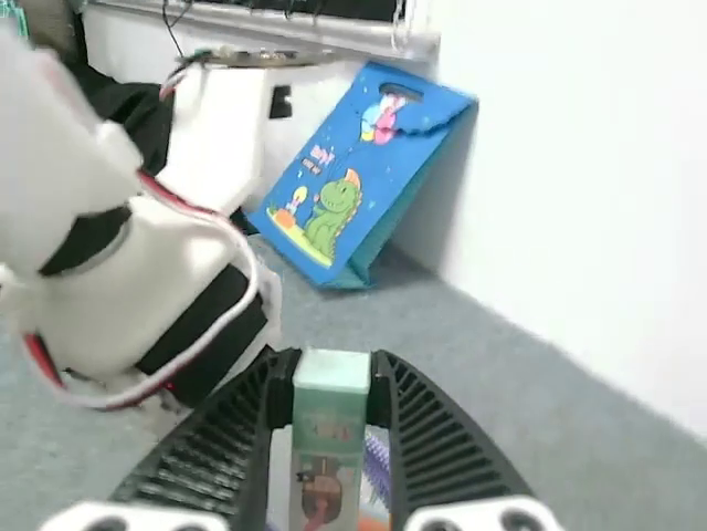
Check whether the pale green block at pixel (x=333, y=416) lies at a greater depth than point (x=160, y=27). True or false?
False.
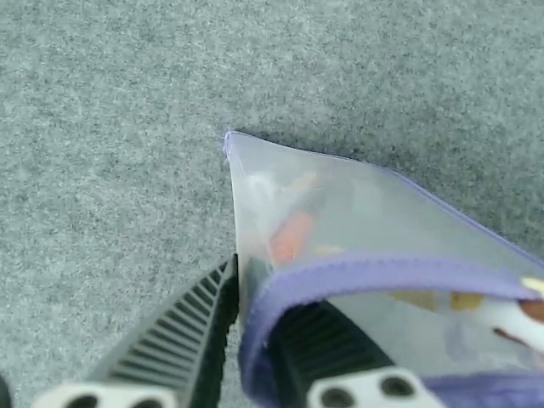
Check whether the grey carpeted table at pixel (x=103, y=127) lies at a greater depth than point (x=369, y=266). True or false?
True.
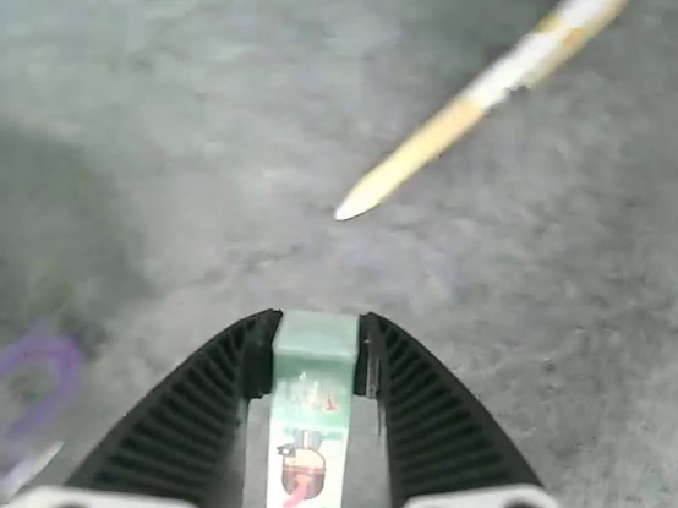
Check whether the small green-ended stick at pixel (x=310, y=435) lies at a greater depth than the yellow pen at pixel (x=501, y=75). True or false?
False.
